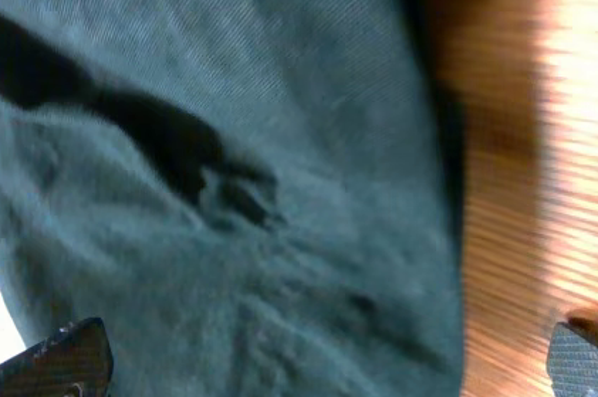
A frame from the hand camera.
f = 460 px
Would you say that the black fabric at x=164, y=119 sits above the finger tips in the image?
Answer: Yes.
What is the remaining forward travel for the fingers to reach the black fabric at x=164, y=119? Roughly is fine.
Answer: 5 cm or so.
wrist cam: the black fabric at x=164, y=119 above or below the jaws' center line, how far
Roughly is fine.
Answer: Target offset 3 cm up.
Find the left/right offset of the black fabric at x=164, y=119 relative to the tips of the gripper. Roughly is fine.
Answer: 5 cm to the left to line up with the black fabric at x=164, y=119.
